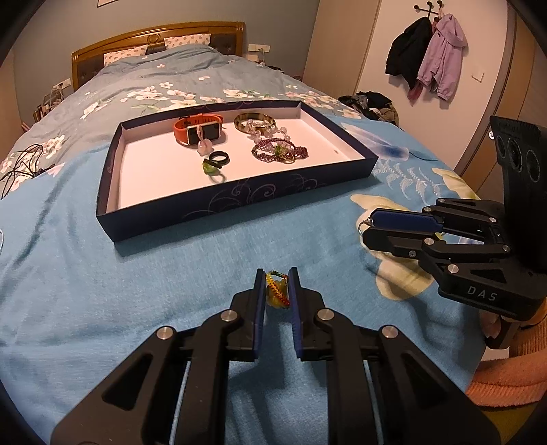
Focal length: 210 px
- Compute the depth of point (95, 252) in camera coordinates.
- It's 123 millimeters away.
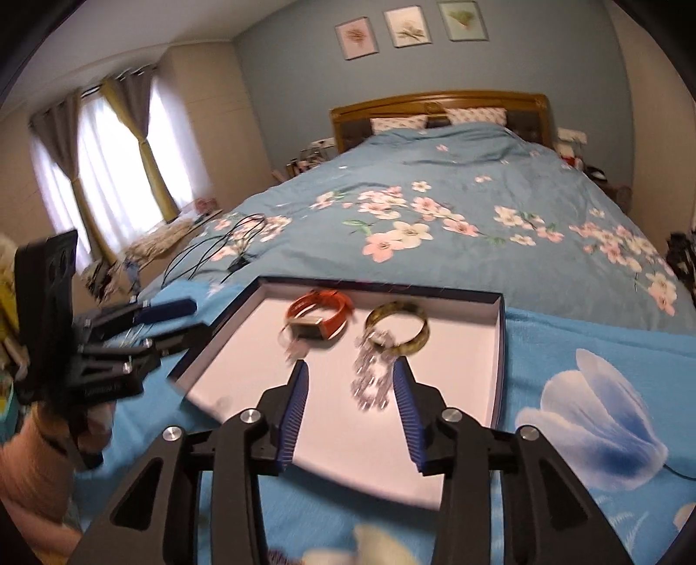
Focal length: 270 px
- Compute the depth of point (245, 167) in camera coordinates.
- It's 2364 millimeters away.
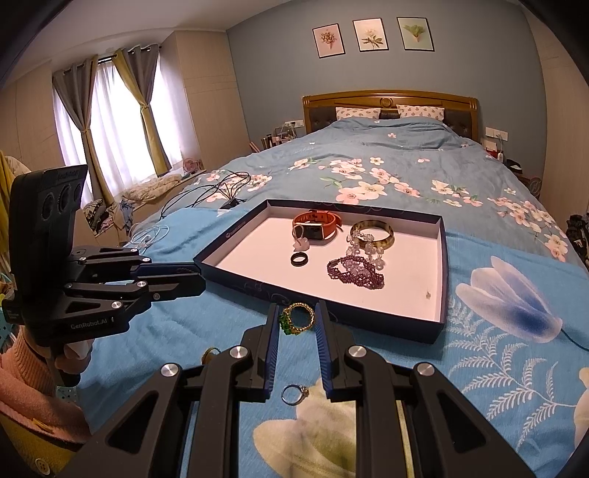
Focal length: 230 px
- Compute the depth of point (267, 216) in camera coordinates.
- It's 407 millimeters away.
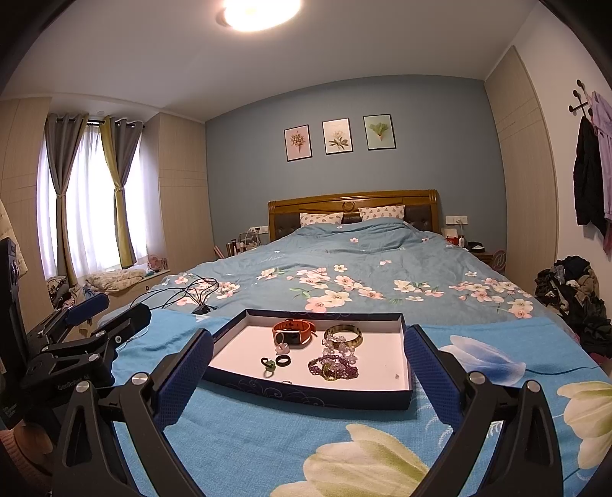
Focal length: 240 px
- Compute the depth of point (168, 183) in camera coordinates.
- It's 2247 millimeters away.
